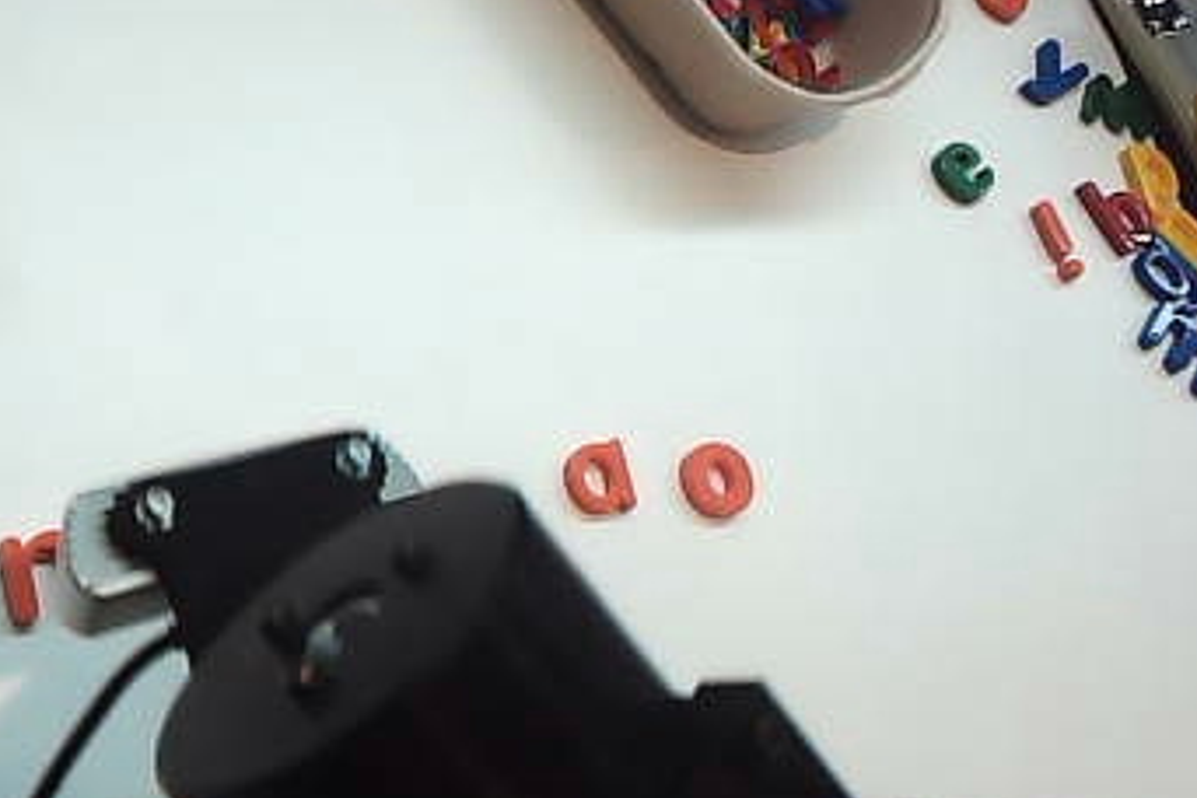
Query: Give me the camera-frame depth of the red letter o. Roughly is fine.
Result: 0.51 m
